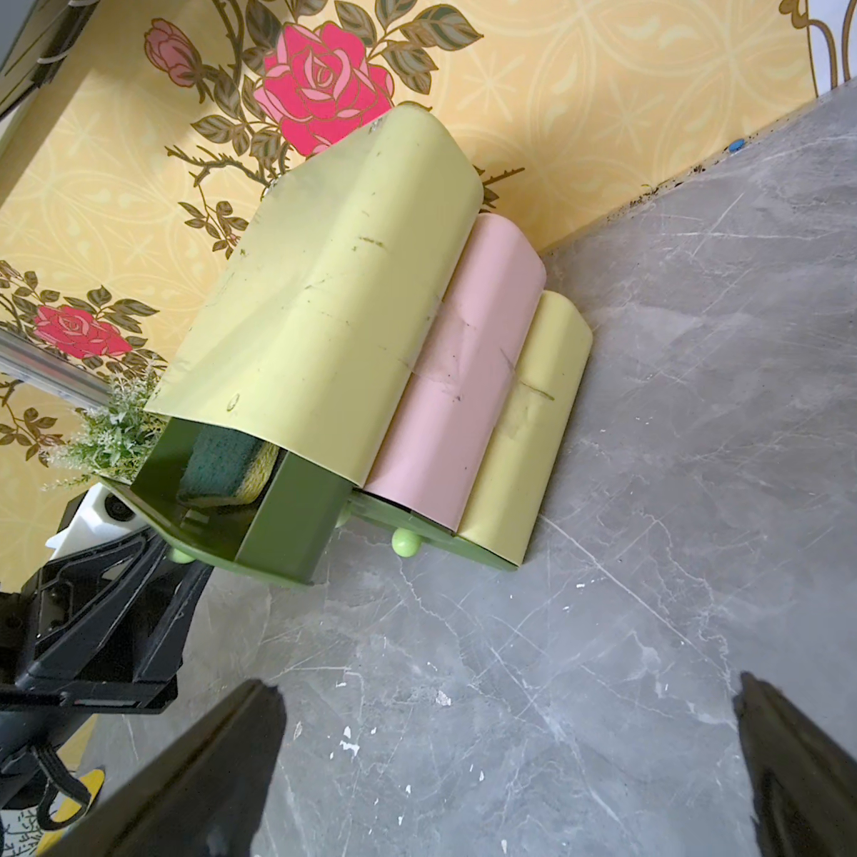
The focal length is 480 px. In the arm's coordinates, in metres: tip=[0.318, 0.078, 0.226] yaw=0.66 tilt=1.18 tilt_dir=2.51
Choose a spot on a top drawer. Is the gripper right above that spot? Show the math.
Top drawer: at (284, 533)
Where the gripper would land: (744, 771)
Gap right in the image: about -0.134 m
Gap up in the image: about 0.079 m
Image right, in the arm's axes = (cos(yaw), sin(yaw)) = (cos(0.66), sin(0.66)) = (0.790, 0.613)
Image up, in the arm's axes = (-sin(yaw), cos(yaw)) = (-0.613, 0.790)
Move = gap right * image right + gap up * image up = -0.134 * (0.790, 0.613) + 0.079 * (-0.613, 0.790) = (-0.154, -0.020) m
New position = tip + move = (0.318, 0.078) + (-0.154, -0.020) = (0.164, 0.058) m
Distance to move = sqrt((-0.154)^2 + (-0.020)^2) = 0.155 m
Lined up (within 0.02 m)? 0.155 >= 0.02, so no
